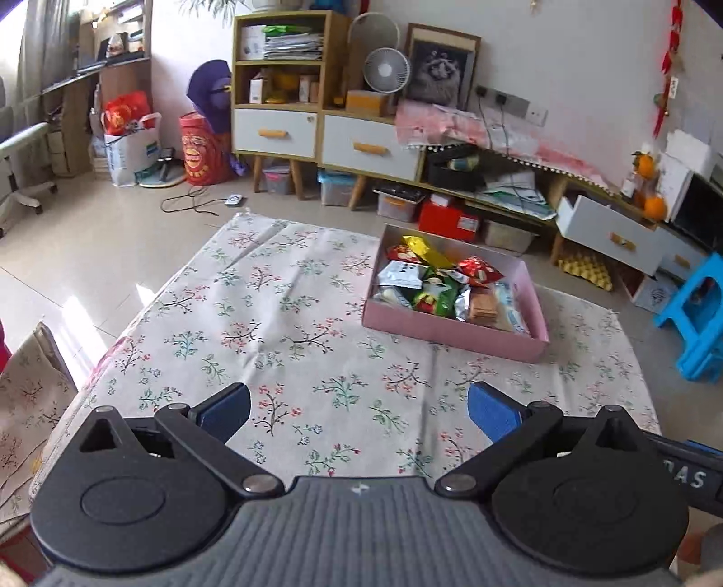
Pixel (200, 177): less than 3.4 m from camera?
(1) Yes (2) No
1
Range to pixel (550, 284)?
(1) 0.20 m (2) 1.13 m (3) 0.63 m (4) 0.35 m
2
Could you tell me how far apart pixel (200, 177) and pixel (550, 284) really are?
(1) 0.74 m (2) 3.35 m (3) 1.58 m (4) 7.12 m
3
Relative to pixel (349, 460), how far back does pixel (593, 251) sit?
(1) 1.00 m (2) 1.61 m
1
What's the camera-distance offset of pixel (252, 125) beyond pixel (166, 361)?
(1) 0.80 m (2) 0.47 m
1
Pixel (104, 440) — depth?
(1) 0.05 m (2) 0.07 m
2
